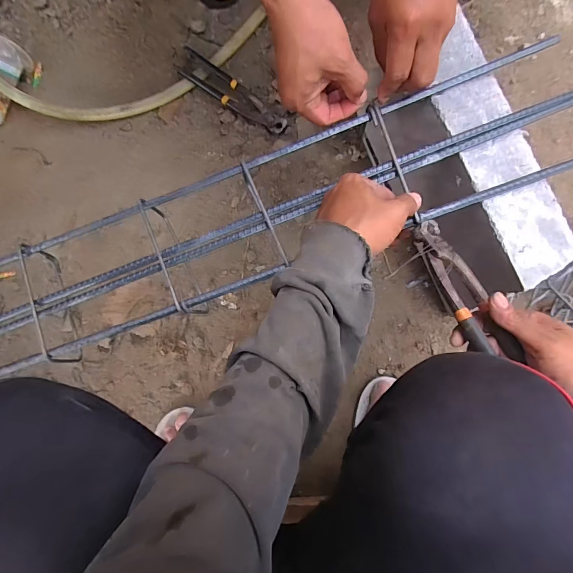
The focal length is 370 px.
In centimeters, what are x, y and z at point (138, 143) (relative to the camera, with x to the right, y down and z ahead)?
(-27.0, -26.1, 66.6)

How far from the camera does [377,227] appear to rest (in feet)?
1.037

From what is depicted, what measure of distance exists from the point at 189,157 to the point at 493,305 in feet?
1.777

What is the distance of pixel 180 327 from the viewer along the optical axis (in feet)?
2.032

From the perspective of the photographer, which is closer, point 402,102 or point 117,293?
point 402,102

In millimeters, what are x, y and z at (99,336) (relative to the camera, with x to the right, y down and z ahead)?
(-200, 53, 391)

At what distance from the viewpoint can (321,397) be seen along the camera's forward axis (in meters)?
0.300

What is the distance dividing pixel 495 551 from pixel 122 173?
716mm

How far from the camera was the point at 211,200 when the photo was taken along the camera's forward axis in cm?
64.0

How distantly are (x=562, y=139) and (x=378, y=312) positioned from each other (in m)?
0.421

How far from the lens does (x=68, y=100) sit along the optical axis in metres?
0.662

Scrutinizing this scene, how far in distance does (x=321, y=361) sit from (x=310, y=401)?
0.111 ft

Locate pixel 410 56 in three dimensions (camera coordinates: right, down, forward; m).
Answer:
(0.117, -0.217, 0.345)

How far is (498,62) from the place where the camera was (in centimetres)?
39.4

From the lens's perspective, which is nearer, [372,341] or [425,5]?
[425,5]

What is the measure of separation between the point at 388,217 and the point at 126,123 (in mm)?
567

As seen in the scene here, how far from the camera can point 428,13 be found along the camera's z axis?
0.317 metres

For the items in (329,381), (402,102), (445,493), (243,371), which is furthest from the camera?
(402,102)

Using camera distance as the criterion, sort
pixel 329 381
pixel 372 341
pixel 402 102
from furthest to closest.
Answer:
pixel 372 341, pixel 402 102, pixel 329 381

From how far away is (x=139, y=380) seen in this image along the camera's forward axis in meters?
0.614

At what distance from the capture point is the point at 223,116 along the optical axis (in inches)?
25.48

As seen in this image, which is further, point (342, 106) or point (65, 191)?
point (65, 191)

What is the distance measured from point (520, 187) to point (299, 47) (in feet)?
0.885
